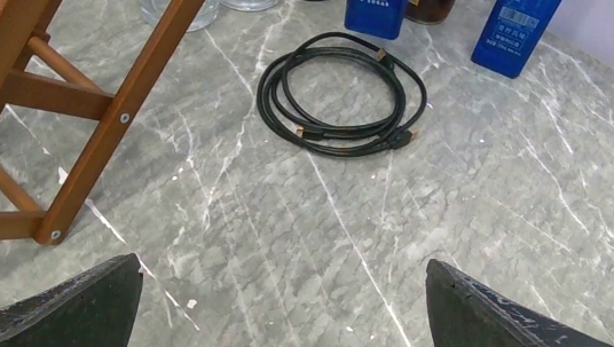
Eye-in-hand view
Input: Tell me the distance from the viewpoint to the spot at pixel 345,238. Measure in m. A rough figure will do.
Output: 0.41 m
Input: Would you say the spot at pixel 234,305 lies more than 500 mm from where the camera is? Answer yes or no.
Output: no
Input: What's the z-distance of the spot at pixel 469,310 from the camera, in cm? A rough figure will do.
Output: 11 cm
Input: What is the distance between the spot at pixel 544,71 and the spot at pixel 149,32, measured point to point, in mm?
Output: 469 mm
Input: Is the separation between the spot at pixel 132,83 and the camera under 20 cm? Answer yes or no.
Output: no
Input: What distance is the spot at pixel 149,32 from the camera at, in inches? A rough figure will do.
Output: 22 in
